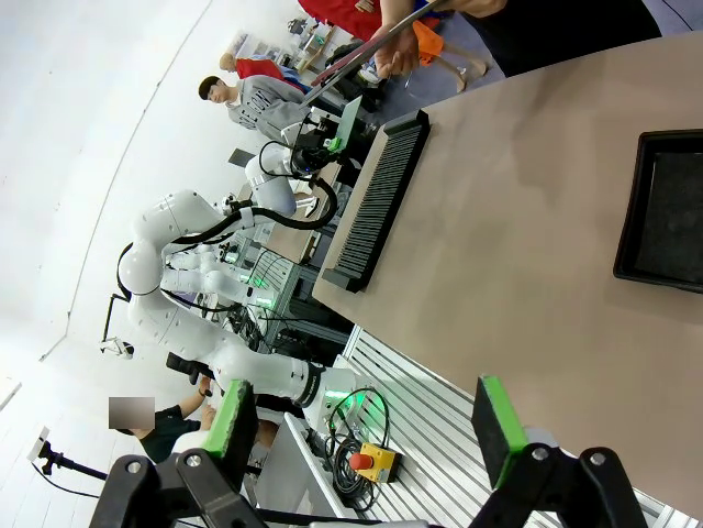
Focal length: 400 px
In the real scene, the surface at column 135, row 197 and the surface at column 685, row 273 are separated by 540.0 cm, point to point.
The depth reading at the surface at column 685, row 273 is 29.9 cm.
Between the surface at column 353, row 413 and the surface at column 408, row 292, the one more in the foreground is the surface at column 408, row 292.
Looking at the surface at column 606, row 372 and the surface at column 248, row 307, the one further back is the surface at column 248, row 307.
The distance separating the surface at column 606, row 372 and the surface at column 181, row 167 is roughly 526.0 cm.
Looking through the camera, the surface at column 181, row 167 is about 473.8 cm away.
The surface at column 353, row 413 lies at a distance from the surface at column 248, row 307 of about 127.4 cm.
